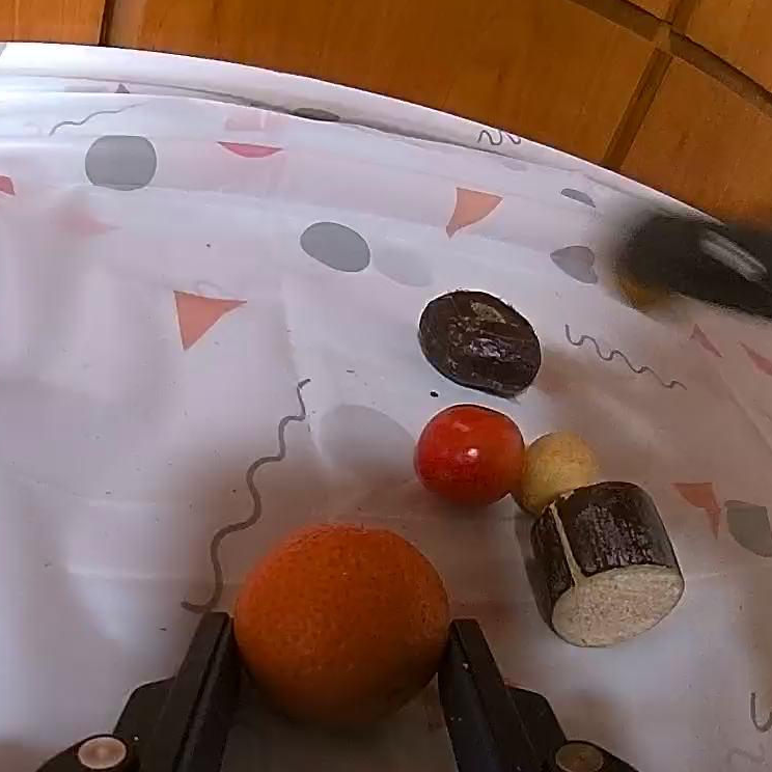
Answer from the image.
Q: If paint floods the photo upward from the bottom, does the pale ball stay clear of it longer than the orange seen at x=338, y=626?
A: Yes
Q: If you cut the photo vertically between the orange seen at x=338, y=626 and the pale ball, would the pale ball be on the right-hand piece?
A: Yes
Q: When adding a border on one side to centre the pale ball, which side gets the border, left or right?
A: Right
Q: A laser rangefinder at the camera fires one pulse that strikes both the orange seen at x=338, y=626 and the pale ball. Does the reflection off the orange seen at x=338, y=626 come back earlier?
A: Yes
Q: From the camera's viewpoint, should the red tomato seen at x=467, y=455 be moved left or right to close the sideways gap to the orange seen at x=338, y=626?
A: Left
